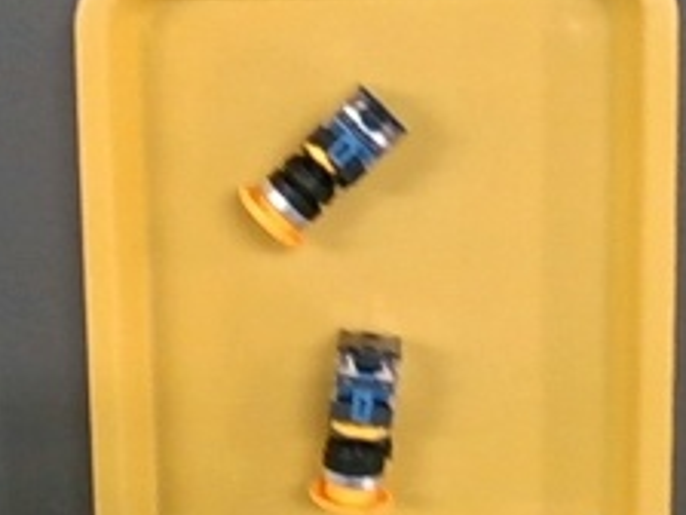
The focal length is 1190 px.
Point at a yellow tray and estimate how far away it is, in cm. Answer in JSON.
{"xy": [506, 240], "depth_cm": 56.0}
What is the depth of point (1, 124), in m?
0.567
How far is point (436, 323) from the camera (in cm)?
56.6
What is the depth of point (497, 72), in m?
0.551
